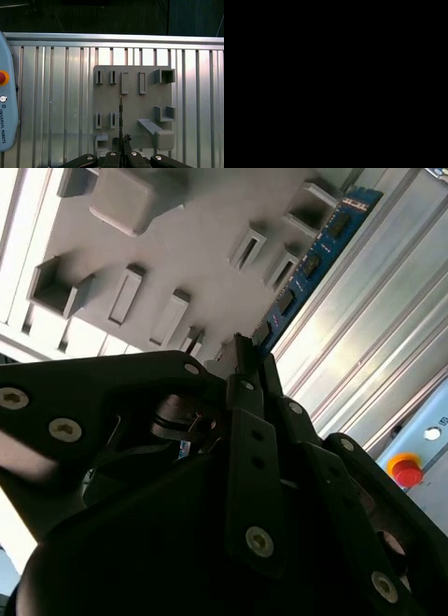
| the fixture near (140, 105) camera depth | 36.2 cm. |
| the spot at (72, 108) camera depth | 36.2 cm. |
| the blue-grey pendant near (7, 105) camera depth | 32.1 cm. |
